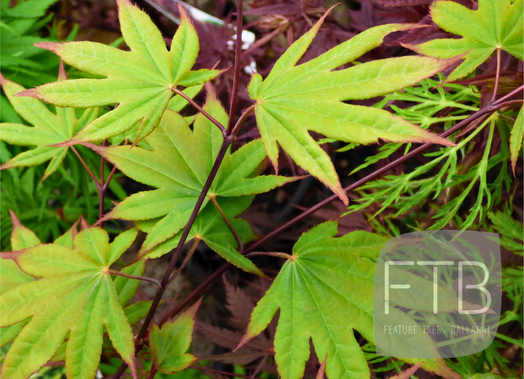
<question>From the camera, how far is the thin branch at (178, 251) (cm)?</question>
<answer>approx. 18.3 cm</answer>
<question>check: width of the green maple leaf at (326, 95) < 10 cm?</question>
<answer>yes</answer>
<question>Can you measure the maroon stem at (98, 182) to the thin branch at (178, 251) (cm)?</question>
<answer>approx. 6.6 cm</answer>
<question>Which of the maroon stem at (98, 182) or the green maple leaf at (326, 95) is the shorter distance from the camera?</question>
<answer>the green maple leaf</answer>
